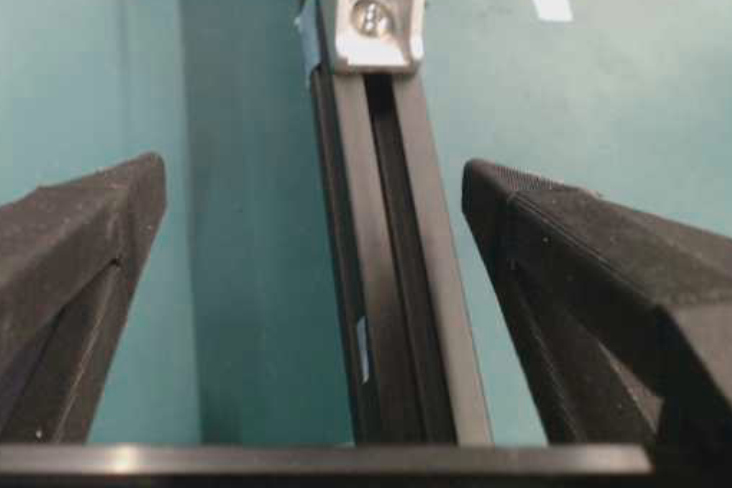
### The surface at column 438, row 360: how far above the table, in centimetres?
3.7

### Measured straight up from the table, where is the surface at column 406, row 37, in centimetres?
4.0

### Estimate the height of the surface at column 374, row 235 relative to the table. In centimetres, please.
3.6

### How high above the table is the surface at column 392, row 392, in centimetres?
3.6

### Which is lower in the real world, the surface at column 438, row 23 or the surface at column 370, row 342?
surface at column 438, row 23

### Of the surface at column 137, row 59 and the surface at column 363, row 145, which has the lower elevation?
surface at column 137, row 59

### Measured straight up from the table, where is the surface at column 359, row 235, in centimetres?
3.6

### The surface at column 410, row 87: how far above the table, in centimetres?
3.5

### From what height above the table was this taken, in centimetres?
18.7

